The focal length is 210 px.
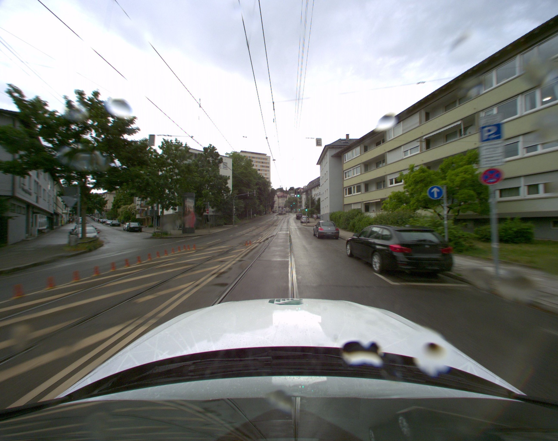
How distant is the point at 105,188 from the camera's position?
60.9 feet

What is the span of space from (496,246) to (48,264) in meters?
20.2

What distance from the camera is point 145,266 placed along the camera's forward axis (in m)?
7.34

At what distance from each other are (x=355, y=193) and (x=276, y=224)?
14355 millimetres

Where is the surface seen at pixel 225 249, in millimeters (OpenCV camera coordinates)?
(-3108, 1631, 11399)

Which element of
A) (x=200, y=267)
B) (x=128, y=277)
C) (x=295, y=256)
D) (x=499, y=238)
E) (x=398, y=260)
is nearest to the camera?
(x=398, y=260)

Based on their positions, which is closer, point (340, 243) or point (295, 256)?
point (295, 256)

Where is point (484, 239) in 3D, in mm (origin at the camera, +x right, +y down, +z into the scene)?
(11821, 1179, 12219)

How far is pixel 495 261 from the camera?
7.00 m

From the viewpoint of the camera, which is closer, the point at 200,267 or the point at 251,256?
the point at 200,267

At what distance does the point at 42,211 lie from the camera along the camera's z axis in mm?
29655

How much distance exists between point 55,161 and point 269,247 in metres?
14.8

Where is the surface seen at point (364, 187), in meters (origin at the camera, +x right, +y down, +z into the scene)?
(11.61, -4.46, 29.77)

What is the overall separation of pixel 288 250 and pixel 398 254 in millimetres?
6027

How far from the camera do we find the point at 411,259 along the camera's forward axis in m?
5.34

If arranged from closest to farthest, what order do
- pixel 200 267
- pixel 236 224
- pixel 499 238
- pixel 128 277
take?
pixel 128 277 < pixel 200 267 < pixel 499 238 < pixel 236 224

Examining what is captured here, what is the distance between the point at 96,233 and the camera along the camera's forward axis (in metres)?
19.0

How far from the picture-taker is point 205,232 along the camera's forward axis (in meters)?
25.7

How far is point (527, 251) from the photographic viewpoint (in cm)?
830

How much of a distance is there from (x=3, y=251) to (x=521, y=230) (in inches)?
1137

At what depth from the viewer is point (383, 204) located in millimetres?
17125

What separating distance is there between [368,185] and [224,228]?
22197 millimetres

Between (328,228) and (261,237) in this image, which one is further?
(261,237)
